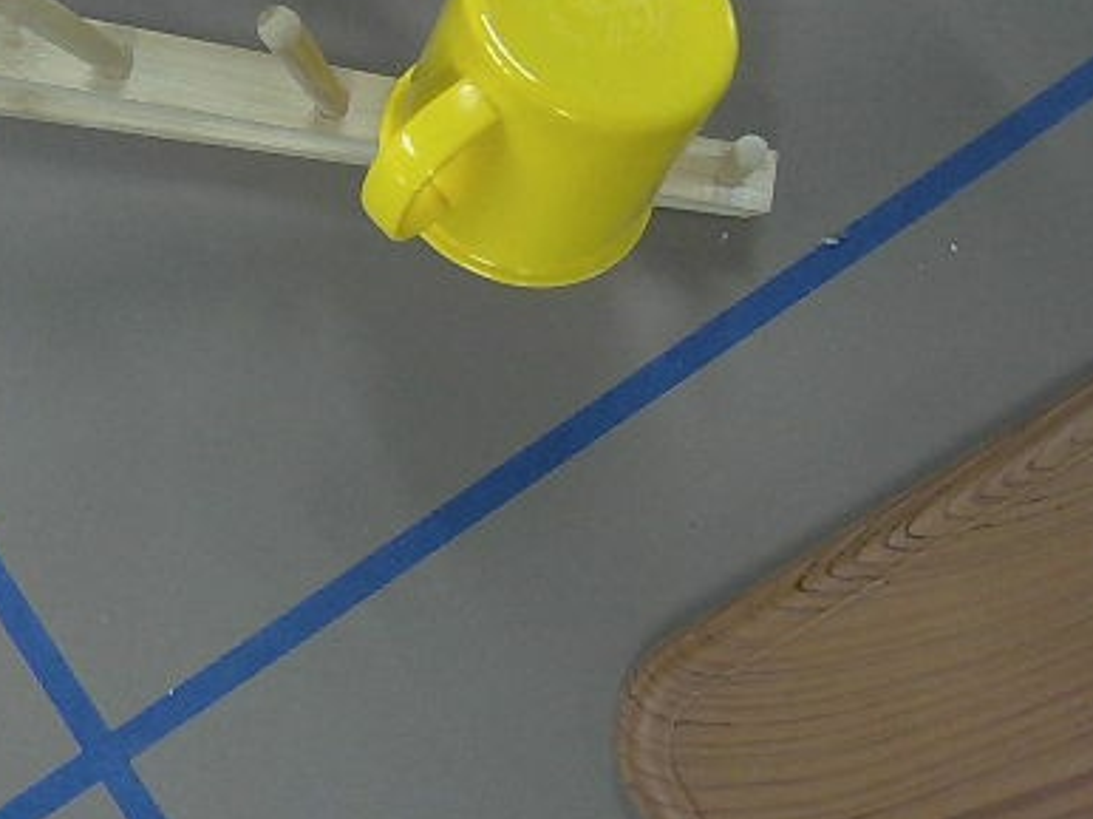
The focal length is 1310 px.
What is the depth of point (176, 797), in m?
0.389
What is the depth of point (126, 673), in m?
0.392
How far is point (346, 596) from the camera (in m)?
0.390
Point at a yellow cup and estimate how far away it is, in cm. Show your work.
Position in the image: (576, 63)
Endpoints: (435, 31), (672, 157)
Span in pixels = sqrt((672 - 435)^2 + (157 - 31)^2) = 268 px
Actual span: about 6.1 cm
Depth = focal length * actual span / span in pixels = 1310 * 6.1 / 268 = 29.8 cm
